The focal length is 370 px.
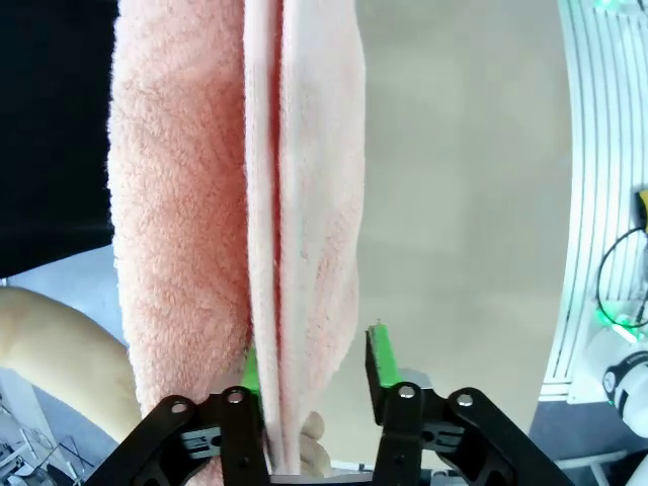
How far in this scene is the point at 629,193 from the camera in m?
0.532

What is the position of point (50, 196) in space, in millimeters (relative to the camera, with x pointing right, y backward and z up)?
(-311, -337, 60)

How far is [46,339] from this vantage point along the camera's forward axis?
27.1 centimetres

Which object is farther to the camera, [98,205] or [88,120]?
[98,205]

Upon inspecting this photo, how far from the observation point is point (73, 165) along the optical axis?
0.359 meters

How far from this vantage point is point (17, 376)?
8.070 ft

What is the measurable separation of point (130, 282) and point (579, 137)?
0.719 meters

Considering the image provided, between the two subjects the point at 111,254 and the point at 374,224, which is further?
the point at 111,254

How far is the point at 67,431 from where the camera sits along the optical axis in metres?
2.363

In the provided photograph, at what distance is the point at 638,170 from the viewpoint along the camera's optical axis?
51.7 cm

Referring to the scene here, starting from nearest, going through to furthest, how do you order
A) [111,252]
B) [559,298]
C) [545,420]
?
[559,298], [545,420], [111,252]

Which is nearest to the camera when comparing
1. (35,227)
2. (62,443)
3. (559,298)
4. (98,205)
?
(35,227)

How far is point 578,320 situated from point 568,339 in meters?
0.045

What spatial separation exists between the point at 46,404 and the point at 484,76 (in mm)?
3672

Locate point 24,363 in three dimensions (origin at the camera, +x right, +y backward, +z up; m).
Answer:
(-0.293, -0.264, -0.113)

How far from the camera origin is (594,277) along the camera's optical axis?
22.92 inches

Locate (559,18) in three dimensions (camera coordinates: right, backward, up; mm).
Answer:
(353, -390, 344)

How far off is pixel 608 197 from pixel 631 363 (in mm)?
312

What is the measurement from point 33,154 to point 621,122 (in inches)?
36.17

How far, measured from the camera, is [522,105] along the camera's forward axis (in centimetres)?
44.0

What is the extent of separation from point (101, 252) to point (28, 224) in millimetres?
1740

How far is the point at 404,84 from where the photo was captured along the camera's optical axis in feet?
1.561

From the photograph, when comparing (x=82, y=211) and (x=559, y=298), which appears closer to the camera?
(x=82, y=211)
